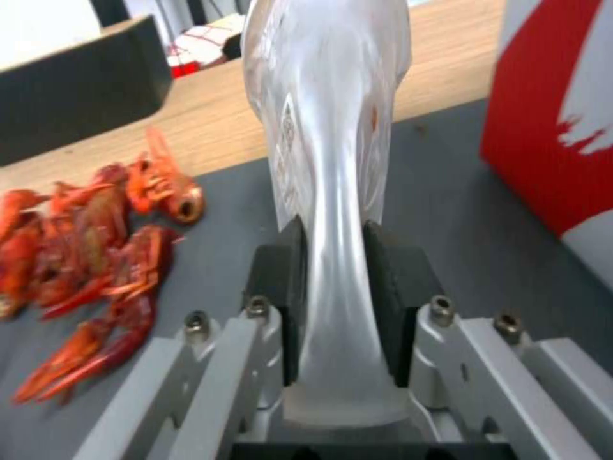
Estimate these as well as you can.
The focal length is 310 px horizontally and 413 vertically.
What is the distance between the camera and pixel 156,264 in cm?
Roughly 19.9 cm.
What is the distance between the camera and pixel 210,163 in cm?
Roughly 29.2 cm.
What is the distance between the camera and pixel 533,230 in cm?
Roughly 16.6 cm.
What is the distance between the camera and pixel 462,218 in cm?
Roughly 18.1 cm.
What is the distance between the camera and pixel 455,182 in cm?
Roughly 20.0 cm.
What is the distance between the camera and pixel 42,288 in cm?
Roughly 20.1 cm.
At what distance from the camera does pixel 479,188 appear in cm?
Roughly 19.3 cm.
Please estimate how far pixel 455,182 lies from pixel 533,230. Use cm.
Roughly 4.9 cm.
